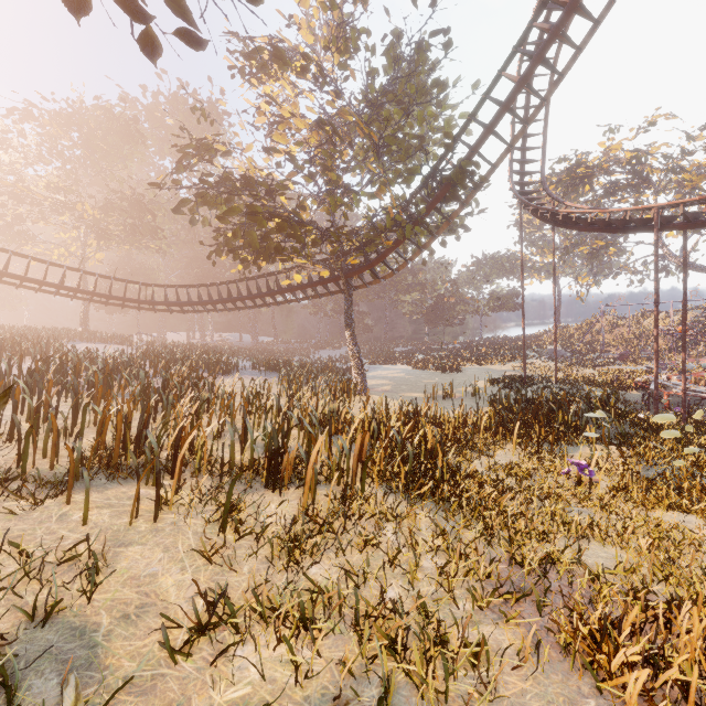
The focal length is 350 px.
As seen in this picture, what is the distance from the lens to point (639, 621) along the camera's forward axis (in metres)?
3.62

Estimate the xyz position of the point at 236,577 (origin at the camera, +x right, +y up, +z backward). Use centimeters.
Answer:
(-129, -248, -390)

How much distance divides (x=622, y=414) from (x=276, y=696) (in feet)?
49.7

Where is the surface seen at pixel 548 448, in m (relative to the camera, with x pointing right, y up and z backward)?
(6.69, -3.26, -12.06)

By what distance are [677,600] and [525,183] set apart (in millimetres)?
26088

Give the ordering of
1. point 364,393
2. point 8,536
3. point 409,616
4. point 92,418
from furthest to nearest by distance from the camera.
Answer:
point 364,393 > point 92,418 > point 8,536 > point 409,616

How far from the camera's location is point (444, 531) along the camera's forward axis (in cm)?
538

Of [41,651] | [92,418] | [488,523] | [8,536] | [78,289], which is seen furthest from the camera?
[78,289]

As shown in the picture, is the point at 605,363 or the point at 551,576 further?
the point at 605,363

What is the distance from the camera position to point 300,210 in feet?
59.2

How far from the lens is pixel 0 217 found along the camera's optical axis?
32906mm

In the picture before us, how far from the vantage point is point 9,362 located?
36.4 ft

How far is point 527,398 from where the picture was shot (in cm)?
1841

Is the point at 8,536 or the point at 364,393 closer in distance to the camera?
the point at 8,536

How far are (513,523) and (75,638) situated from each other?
5.82 metres

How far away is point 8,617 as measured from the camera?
3.04 meters

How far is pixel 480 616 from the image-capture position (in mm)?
3668

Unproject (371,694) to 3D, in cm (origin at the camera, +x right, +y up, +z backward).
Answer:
(14, -261, -270)

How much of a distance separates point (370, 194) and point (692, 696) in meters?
14.5

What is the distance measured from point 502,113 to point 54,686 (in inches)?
717

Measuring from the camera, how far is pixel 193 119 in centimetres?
5300

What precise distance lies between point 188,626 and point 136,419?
7888 mm

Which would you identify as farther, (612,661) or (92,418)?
(92,418)
